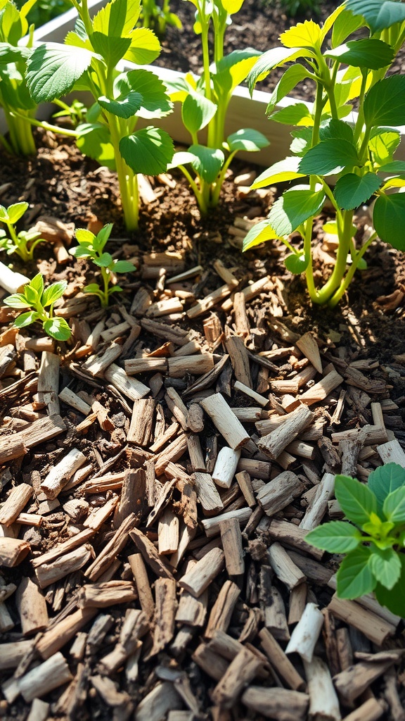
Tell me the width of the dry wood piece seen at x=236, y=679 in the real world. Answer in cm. 1.9 cm
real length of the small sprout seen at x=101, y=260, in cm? 8.4 cm
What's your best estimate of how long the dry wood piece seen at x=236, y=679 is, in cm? 4.8 cm
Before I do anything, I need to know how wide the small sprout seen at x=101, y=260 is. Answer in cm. 5.7 cm
